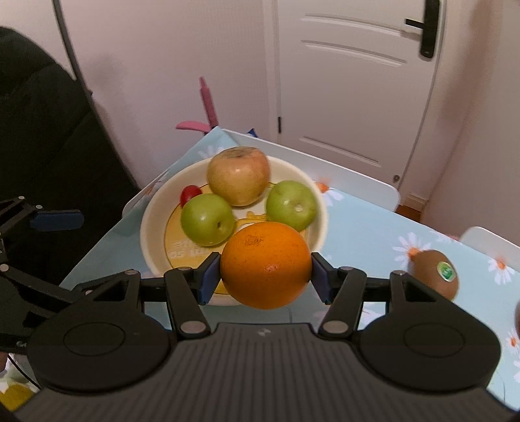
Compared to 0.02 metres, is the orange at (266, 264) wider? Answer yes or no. Yes.
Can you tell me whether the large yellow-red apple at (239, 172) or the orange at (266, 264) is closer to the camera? The orange.
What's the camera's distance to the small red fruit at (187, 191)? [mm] About 278 millimetres.
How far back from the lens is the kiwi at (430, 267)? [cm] About 18.9 centimetres.
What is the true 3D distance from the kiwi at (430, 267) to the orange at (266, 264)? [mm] About 182 millimetres.
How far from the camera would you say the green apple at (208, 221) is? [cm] About 22.2 centimetres.
